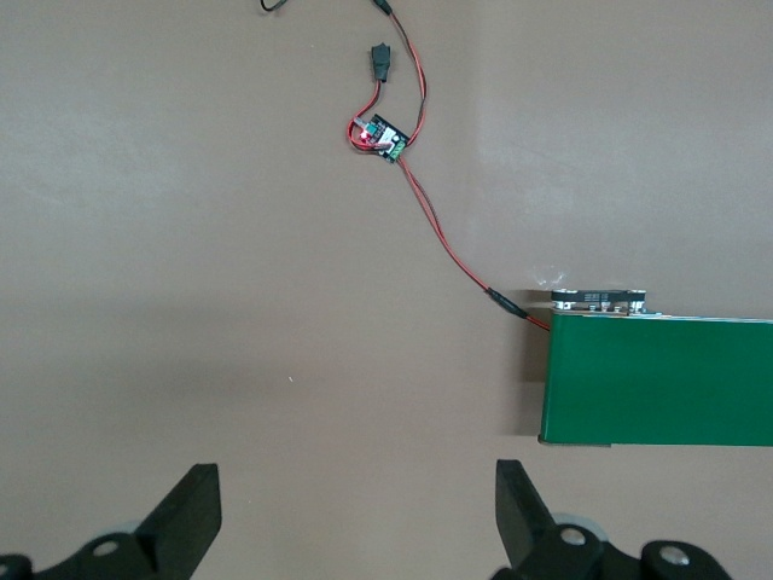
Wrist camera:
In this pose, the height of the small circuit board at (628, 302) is 65 mm.
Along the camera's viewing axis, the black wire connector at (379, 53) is 519 mm out.
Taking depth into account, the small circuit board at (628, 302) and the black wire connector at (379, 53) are 402 mm apart.
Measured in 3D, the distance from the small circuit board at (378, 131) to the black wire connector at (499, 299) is 245 mm.
